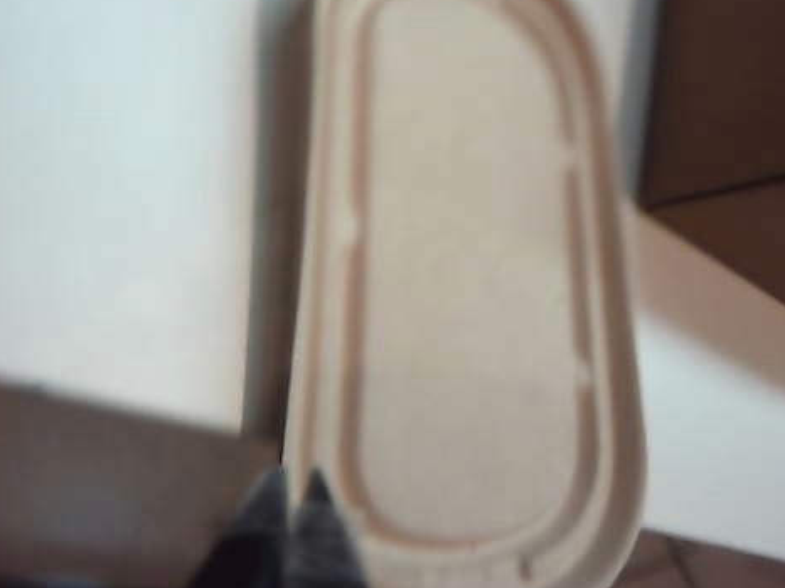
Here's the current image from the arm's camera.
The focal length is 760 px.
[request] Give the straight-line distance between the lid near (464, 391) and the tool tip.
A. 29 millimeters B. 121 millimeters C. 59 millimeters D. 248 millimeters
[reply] B
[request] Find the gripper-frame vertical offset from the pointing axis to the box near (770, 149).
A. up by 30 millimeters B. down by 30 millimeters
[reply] B
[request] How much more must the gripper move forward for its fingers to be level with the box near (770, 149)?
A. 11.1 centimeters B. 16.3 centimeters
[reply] B
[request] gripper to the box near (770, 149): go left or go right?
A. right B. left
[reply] A
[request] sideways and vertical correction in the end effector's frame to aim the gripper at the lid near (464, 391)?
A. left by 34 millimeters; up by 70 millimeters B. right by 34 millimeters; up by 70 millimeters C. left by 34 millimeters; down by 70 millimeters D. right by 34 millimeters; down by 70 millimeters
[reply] D
